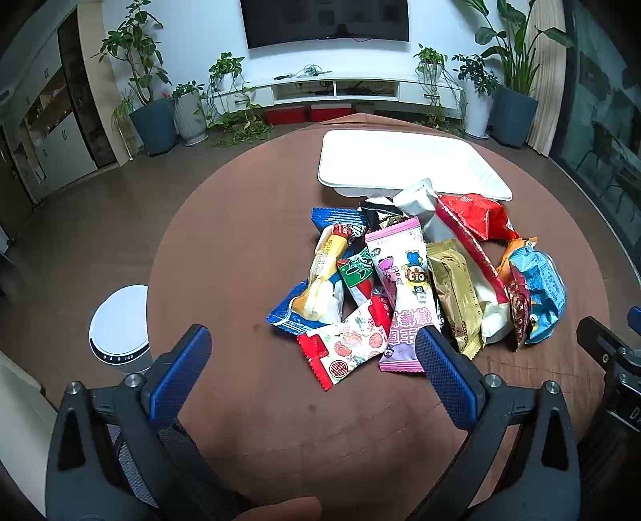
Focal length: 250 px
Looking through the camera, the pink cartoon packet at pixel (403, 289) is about 18.2 centimetres away.
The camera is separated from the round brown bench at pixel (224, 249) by 29.7 centimetres.
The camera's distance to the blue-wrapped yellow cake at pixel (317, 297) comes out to 19.7 centimetres.
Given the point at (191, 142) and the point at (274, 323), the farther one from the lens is the point at (191, 142).
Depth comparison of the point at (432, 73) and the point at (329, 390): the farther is the point at (432, 73).
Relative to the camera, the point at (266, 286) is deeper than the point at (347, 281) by 4.9 centimetres.
